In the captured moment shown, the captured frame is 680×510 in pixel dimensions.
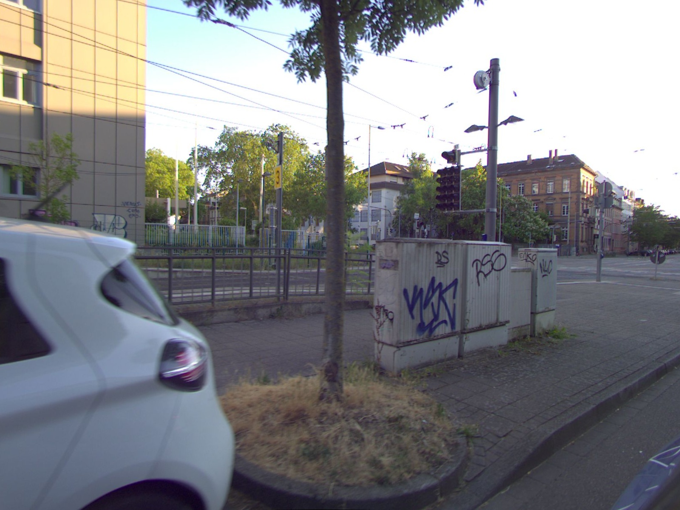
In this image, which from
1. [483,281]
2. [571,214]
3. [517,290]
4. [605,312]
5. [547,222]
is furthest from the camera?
[571,214]

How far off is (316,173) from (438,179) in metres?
49.2

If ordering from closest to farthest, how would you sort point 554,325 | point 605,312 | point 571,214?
point 554,325, point 605,312, point 571,214

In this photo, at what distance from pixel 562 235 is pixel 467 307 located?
77097 mm

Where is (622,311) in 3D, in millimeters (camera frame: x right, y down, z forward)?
(6190, 1196, 9514)

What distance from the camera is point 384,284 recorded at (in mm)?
4596

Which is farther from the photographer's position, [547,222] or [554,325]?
[547,222]

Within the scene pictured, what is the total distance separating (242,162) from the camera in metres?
68.3

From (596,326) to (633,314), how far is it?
6.96 feet

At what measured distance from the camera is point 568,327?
7326 mm

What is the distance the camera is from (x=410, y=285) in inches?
178

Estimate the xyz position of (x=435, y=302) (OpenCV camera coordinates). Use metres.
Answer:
(1.08, 0.51, 4.80)

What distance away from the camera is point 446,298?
4.93 metres

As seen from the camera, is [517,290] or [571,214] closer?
[517,290]

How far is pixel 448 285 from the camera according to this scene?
194 inches

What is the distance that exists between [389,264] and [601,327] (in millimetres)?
5313

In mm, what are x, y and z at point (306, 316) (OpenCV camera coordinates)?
(-613, 1065, 7624)

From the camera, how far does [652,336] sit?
7.05 meters

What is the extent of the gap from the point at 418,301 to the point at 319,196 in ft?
69.4

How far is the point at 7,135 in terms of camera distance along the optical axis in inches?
798

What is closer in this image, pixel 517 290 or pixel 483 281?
pixel 483 281

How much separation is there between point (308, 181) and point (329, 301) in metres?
55.9

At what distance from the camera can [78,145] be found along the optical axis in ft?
73.0
